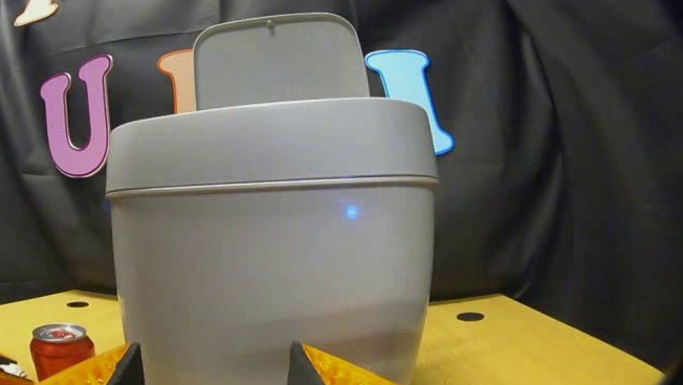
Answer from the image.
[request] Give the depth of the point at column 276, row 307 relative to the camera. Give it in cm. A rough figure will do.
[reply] 15 centimeters.
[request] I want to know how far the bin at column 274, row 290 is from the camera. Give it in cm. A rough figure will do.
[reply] 15 centimeters.
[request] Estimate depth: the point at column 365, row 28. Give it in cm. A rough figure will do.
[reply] 73 centimeters.
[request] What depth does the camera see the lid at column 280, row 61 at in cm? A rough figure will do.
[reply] 33 centimeters.
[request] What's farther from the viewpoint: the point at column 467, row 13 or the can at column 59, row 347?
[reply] The point at column 467, row 13.
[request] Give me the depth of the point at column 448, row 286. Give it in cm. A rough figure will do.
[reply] 72 centimeters.
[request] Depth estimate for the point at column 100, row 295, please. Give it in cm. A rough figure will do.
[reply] 67 centimeters.
